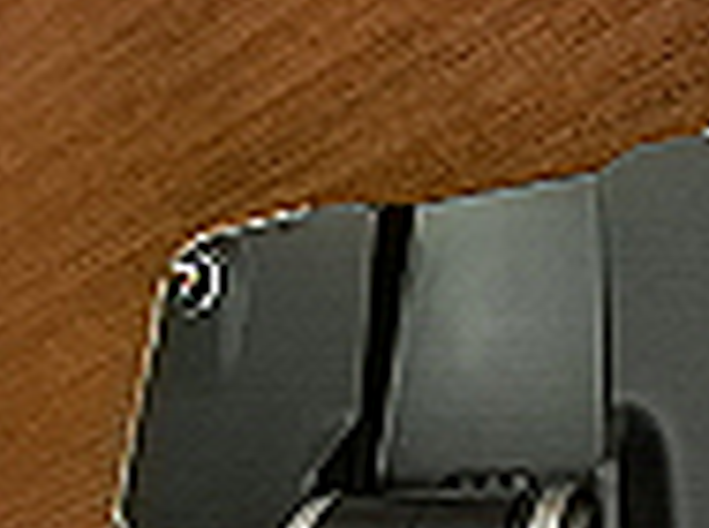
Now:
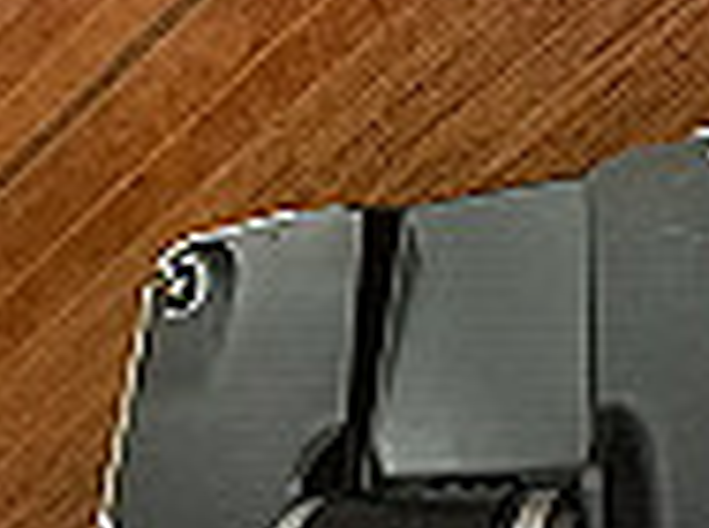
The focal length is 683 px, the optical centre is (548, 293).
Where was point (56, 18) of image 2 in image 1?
out of view
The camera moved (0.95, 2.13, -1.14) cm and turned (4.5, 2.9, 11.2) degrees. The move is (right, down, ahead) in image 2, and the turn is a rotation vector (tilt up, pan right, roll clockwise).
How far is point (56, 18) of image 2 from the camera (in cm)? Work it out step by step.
In image 1: out of view, so can't triangulate
Depth by eye ≈ 112.3 cm
